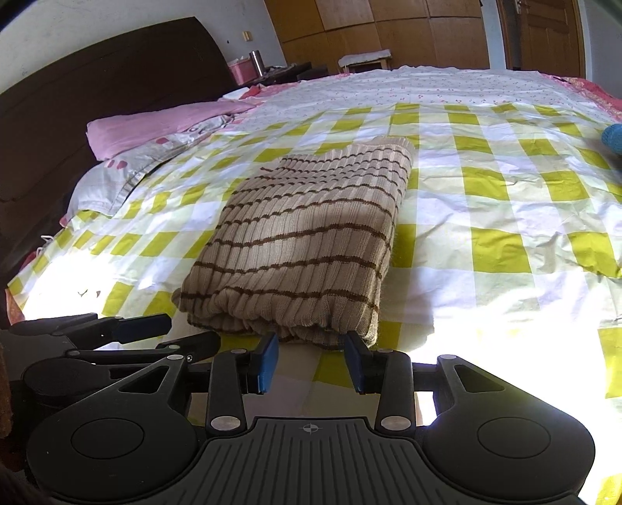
Q1. Estimate, in the real 3D scene, the distance from the spot at pixel 368,357 to the folded striped sweater at 299,248. A rough figure will do.
A1. About 13 cm, straight-line.

Q2. For the folded striped sweater at 299,248 and the spot at pixel 252,138, whose distance to the camera is larger?
A2. The spot at pixel 252,138 sits farther back.

Q3. Which of the spot at pixel 485,231 and the spot at pixel 125,449 is at the greater distance from the camera?
A3. The spot at pixel 485,231, I'd say.

Q4. distance camera the spot at pixel 191,300
A rough figure will do.
A4. About 23 cm from the camera.

Q5. What's the distance to the spot at pixel 187,285 from the camera position? A rough figure will do.
A5. Approximately 23 cm.

Q6. From the camera's viewpoint, is the spot at pixel 397,269 closer in than the spot at pixel 368,357? Write 1 for yes and 0 for no.
A6. 0

Q7. Work out how far the spot at pixel 125,449 is from the spot at pixel 187,285. A rough figure will do.
A7. I get 20 cm.

